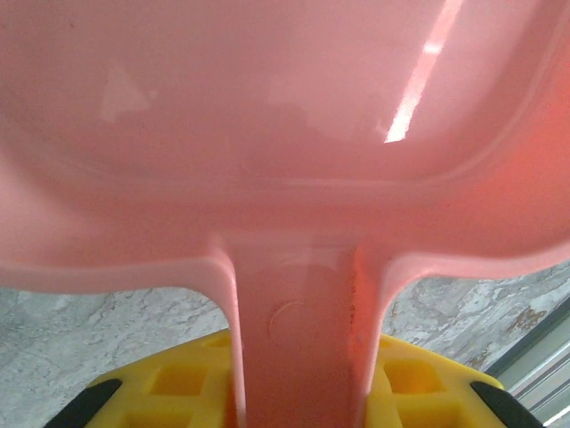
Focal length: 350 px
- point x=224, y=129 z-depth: 84 mm
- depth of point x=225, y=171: 89 mm
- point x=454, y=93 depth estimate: 91 mm
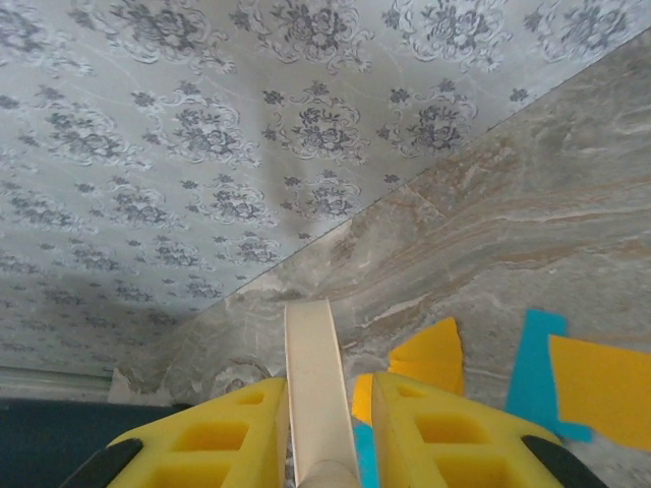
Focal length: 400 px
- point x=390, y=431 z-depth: 71 mm
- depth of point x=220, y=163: 319 mm
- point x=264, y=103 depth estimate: 274 mm
